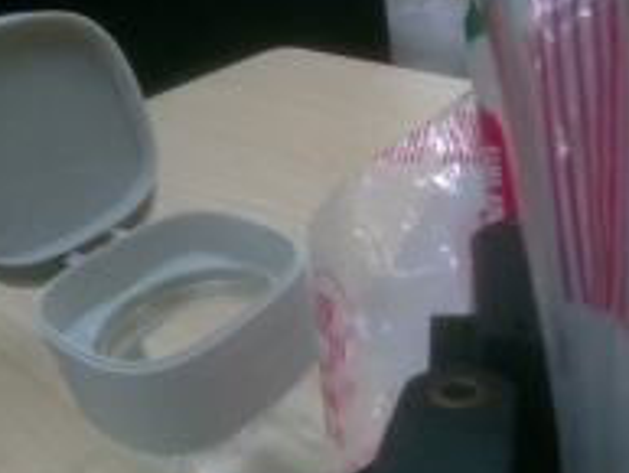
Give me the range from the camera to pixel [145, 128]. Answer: 280 mm.
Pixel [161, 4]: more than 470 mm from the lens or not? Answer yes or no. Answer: Yes.
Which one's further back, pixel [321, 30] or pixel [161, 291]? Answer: Pixel [321, 30].
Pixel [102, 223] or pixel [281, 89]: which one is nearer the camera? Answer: Pixel [102, 223].
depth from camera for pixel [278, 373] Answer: 228 mm.
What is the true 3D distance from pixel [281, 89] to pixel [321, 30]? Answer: 713 mm.
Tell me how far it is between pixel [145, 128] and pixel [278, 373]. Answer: 110 mm.
